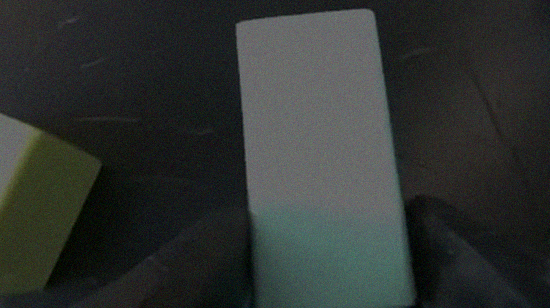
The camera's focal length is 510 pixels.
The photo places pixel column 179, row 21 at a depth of 11.5 cm.
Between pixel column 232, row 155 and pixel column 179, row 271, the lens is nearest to pixel column 179, row 271.
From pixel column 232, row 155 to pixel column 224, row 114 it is 0.9 cm.
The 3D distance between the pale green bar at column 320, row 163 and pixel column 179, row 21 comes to 4.9 cm.
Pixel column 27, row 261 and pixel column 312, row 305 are 5.4 cm apart.
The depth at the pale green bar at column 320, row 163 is 9.2 cm.
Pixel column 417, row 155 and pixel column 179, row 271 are 5.7 cm apart.
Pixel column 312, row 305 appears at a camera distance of 8.8 cm.
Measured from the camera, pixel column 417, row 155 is 10.5 cm away.
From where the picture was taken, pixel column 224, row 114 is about 11.0 cm away.
